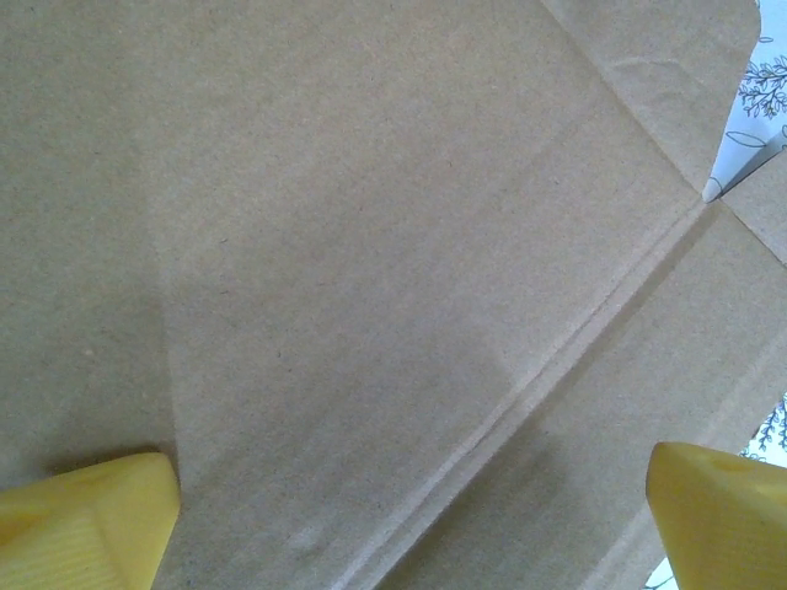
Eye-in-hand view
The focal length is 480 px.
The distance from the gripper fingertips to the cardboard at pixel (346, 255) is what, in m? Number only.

0.048

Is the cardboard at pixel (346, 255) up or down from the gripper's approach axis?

up

